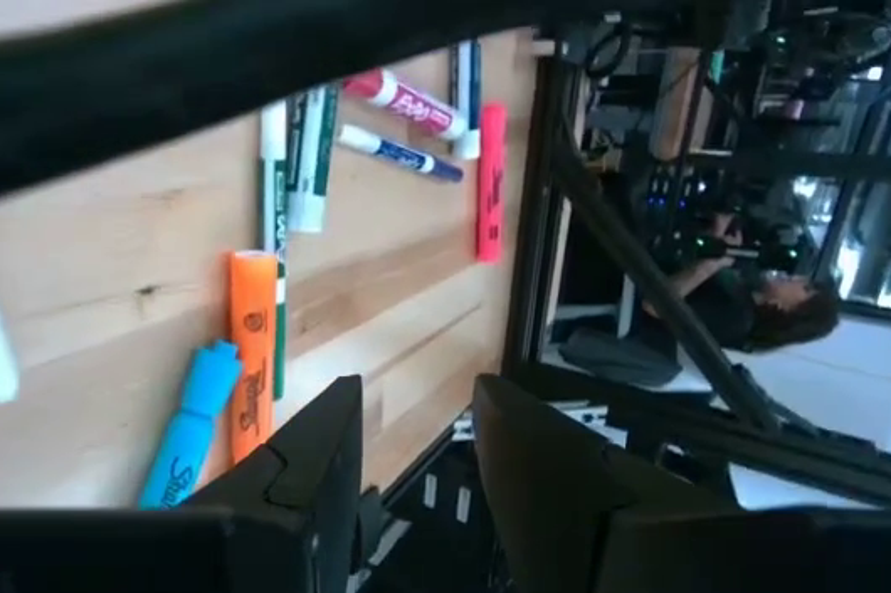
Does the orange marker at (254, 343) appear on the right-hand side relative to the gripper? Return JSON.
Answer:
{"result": false}
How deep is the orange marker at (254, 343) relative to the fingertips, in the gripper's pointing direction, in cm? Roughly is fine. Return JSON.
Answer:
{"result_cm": 11}
